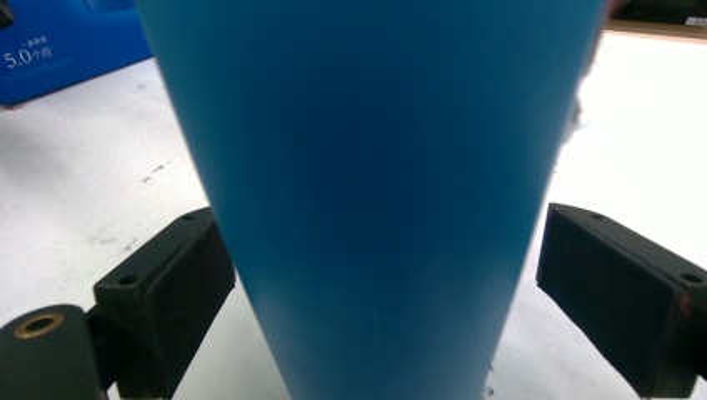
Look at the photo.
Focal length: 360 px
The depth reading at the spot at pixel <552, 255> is 3 inches.
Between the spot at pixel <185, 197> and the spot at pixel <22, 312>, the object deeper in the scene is the spot at pixel <185, 197>.
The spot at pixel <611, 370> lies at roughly 4 inches from the camera.
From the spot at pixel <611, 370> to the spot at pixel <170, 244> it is 5 inches.
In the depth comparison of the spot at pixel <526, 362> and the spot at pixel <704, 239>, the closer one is the spot at pixel <526, 362>.
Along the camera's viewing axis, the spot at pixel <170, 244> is 3 inches out.
